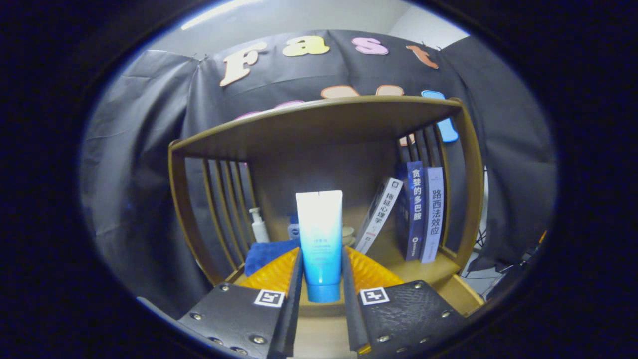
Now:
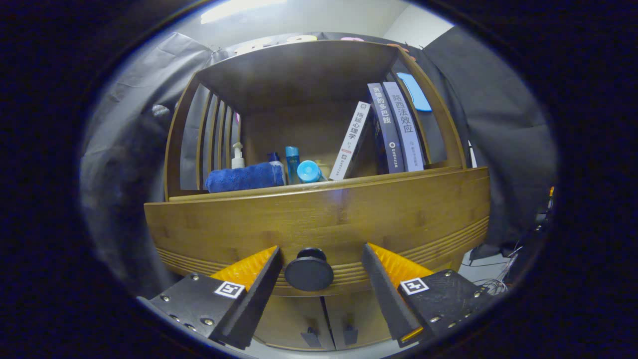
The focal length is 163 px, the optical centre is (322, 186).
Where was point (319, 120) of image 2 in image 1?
[338, 169]
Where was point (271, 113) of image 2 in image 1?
[283, 159]
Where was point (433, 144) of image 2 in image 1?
[452, 181]
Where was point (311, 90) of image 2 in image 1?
[330, 139]
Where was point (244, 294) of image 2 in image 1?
on the gripper
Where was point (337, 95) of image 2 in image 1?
[360, 139]
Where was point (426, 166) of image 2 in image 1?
[439, 250]
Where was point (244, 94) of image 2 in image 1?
[248, 150]
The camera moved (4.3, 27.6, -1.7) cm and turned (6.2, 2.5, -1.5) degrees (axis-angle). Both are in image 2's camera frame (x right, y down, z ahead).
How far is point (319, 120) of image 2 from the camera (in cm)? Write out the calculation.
Match in image 1: (338, 169)
Lens distortion: too large to triangulate
Depth ~ 56.3 cm
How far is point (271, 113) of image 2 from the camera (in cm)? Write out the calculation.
Match in image 1: (283, 159)
Lens distortion: too large to triangulate
Depth ~ 55.9 cm
